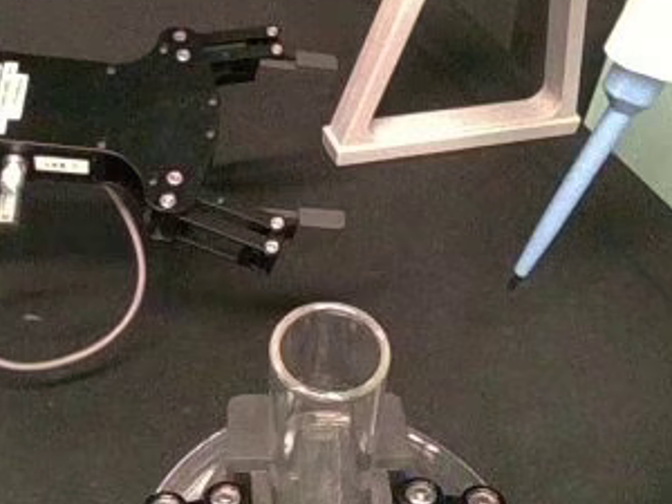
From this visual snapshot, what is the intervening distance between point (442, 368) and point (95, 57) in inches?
12.38

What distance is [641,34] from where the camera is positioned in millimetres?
296

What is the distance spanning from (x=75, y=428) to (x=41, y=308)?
69 mm

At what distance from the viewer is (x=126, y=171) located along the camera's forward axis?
33.2cm

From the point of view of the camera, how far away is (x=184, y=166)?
33.1 cm

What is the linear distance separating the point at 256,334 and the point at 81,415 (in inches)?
3.45

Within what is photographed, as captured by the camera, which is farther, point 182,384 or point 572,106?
point 572,106

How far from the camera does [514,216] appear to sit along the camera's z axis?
19.67 inches

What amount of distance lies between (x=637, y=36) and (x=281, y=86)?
30.0cm

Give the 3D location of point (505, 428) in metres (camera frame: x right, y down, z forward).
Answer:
(0.072, 0.075, 0.401)

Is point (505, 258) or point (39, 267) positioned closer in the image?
point (39, 267)

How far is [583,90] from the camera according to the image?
97.7 cm

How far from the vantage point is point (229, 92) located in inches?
21.72

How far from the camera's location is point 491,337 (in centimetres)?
43.6

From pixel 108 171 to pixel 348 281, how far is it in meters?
0.153

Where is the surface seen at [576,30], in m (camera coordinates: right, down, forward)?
(0.137, -0.127, 0.508)

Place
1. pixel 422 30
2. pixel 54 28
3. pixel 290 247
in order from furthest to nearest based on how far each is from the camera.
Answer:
pixel 422 30
pixel 54 28
pixel 290 247

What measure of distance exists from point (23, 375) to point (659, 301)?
310 millimetres

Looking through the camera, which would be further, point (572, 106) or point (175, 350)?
point (572, 106)

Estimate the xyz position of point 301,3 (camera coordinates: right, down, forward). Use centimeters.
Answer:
(-2.6, -18.6, 64.6)

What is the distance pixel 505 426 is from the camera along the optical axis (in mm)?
402

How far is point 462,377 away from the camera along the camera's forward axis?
16.41 inches

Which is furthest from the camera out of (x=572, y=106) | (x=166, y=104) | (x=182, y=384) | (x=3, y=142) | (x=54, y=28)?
(x=54, y=28)
